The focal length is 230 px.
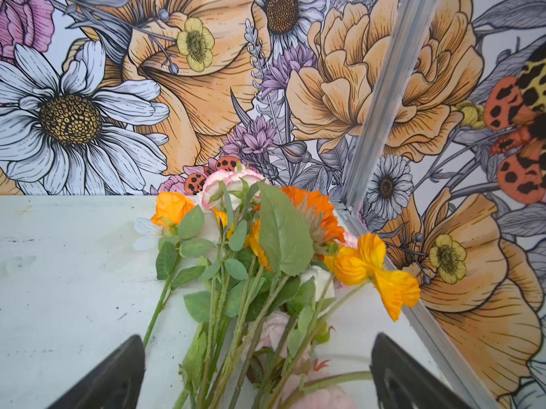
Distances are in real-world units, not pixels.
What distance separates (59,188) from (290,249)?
51.2cm

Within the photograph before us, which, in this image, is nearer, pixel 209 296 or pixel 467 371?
pixel 209 296

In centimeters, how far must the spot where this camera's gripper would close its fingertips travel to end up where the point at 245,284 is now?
15.4

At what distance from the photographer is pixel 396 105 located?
1.465ft

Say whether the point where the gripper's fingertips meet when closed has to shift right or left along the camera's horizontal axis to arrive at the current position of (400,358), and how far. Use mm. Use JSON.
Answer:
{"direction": "right", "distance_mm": 48}

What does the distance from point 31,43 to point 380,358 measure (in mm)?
550

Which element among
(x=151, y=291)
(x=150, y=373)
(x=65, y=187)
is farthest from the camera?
(x=65, y=187)

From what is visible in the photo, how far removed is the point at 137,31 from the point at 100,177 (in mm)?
263

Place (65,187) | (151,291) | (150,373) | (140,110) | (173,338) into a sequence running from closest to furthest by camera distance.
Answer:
1. (150,373)
2. (173,338)
3. (151,291)
4. (140,110)
5. (65,187)

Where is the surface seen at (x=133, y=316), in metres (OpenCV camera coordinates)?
(-0.165, 0.124, 0.254)

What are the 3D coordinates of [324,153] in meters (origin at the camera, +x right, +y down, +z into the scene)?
(0.112, -0.104, 0.521)

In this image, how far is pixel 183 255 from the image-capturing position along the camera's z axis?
1.011ft

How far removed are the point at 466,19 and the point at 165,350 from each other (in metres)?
0.535

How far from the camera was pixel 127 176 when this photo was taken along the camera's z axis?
18.05 inches

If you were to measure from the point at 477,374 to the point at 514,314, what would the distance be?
0.295 feet

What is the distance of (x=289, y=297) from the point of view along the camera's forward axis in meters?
0.222

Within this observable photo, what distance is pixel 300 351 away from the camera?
7.28 inches

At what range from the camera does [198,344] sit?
0.202 meters

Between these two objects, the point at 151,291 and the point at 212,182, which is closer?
the point at 151,291

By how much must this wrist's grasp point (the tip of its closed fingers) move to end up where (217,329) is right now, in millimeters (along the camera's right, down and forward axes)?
(-50, 62, 128)

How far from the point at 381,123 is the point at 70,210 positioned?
1.979ft

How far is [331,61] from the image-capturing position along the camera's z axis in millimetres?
428

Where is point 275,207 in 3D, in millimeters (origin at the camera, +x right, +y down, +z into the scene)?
(2, 3, 233)

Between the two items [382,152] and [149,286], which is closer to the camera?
[149,286]

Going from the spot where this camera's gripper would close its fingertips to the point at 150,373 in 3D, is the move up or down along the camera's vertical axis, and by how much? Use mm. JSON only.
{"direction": "down", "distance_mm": 102}

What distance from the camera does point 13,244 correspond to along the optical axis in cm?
31.2

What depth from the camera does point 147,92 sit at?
393 millimetres
